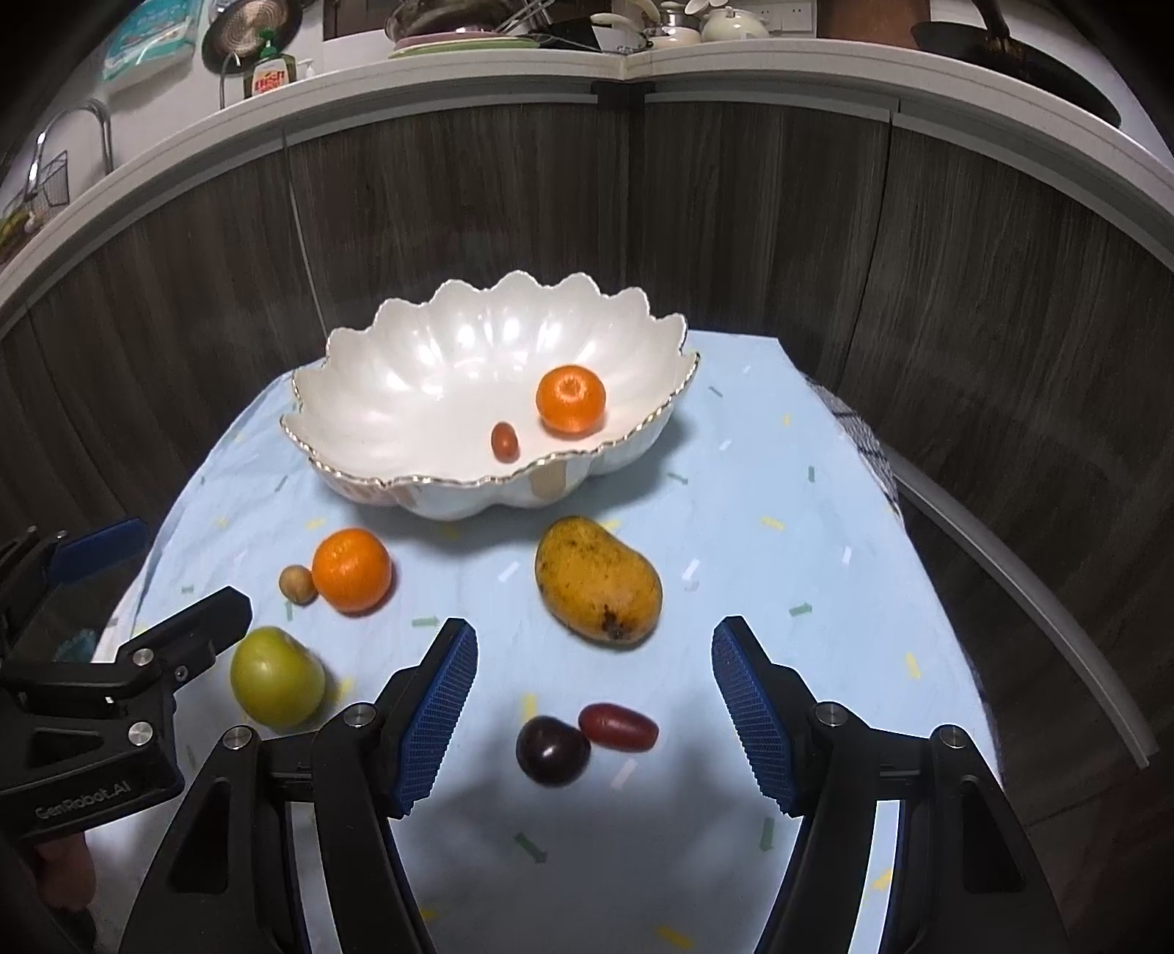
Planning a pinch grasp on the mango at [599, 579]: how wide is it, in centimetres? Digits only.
4.6
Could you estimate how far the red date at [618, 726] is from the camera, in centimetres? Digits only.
16.3
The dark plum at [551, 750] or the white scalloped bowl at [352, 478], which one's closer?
dark plum
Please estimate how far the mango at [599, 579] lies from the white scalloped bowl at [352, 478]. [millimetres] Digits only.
129
